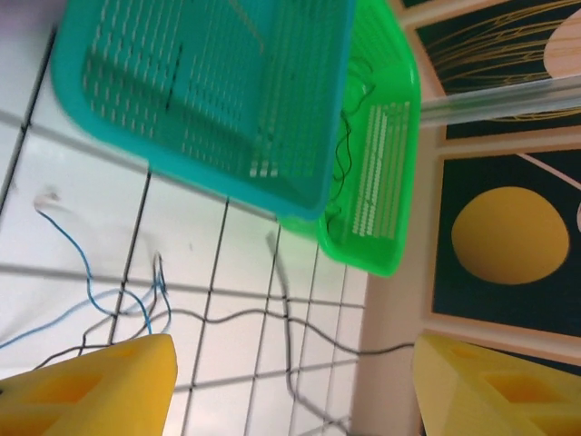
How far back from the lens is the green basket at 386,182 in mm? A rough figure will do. ~614 mm
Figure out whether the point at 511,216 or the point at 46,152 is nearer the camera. The point at 46,152
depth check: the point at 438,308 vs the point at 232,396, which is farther The point at 438,308
